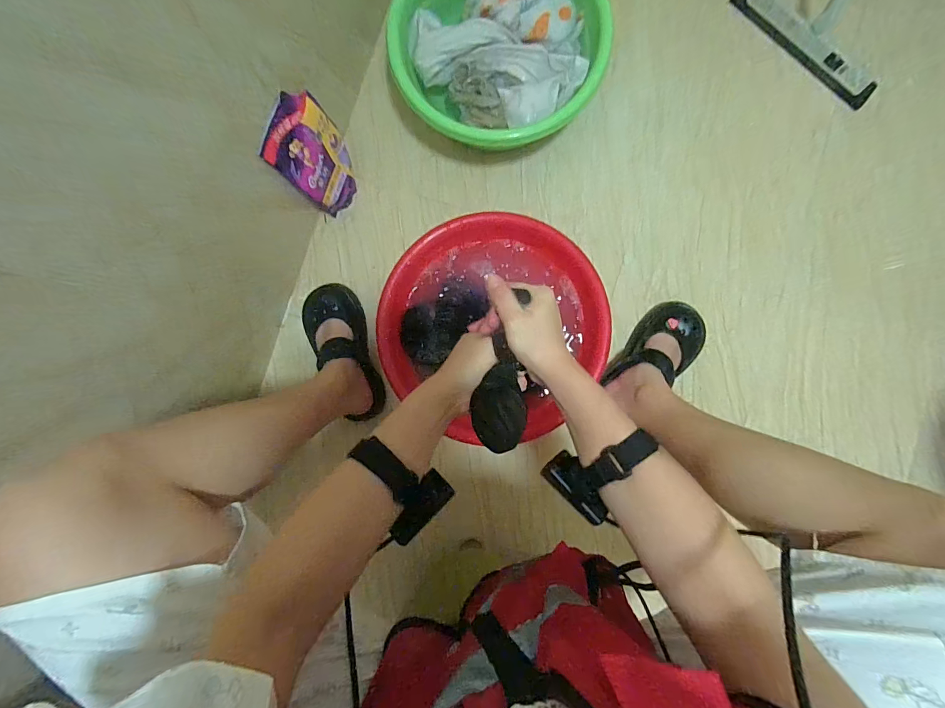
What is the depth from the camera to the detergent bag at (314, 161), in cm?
68.1
